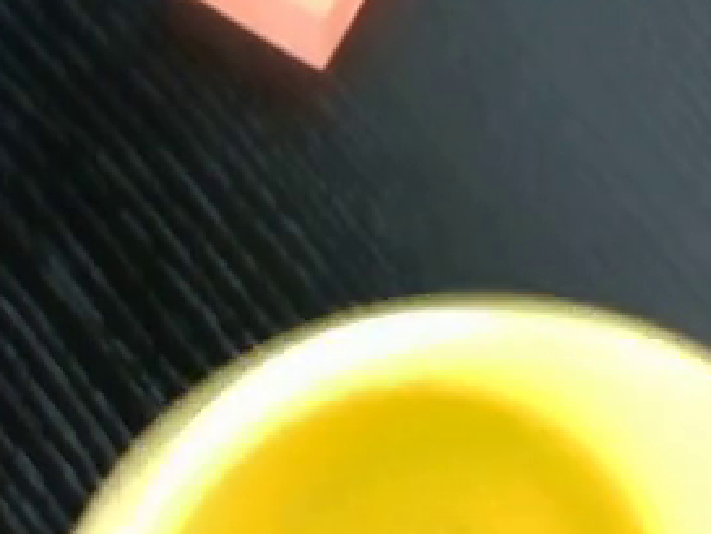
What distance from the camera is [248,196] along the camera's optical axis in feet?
0.905

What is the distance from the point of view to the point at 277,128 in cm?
27.7

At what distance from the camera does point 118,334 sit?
27.3cm

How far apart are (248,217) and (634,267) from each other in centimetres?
6.8

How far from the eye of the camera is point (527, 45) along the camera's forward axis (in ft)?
0.920

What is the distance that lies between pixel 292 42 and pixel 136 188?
3.7 centimetres

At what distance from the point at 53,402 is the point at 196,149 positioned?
5.1 centimetres

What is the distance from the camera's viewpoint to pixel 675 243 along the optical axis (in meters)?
0.277

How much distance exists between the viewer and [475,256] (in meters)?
0.276

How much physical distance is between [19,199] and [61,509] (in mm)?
55

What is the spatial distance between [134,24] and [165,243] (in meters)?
0.039

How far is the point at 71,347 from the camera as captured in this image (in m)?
0.272

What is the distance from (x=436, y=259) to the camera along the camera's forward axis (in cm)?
27.5

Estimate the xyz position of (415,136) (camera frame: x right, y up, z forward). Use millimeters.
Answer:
(11, 23, 278)

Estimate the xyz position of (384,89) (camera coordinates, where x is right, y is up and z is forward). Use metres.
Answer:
(0.005, 0.031, 0.279)

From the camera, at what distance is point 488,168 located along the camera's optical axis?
27.8 cm

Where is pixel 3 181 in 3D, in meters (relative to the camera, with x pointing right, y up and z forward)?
(-0.062, 0.015, 0.275)

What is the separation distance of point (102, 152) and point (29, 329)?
34mm
